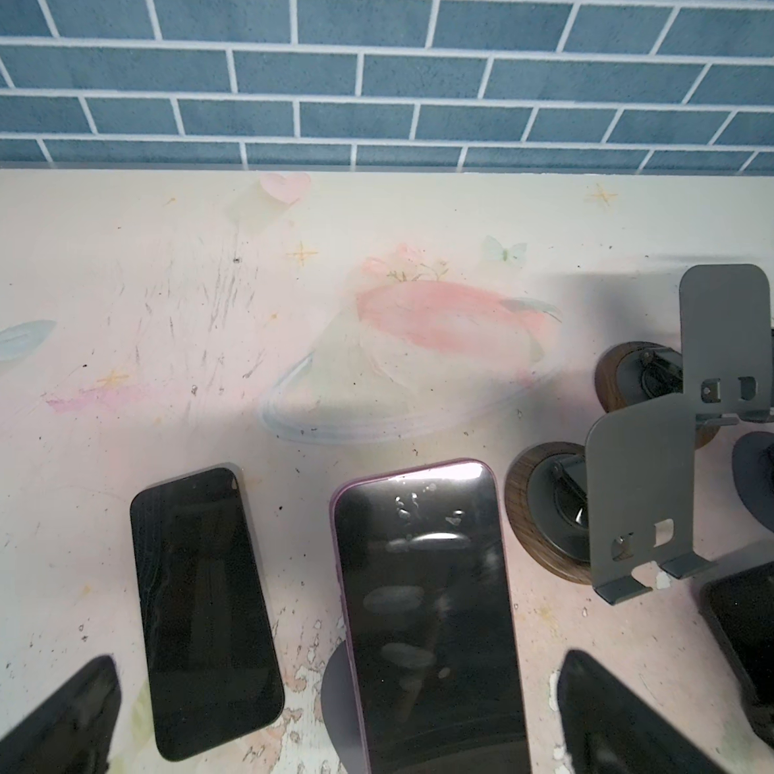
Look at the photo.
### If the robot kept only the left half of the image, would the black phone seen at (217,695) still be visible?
Yes

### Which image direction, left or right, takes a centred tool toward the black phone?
Left

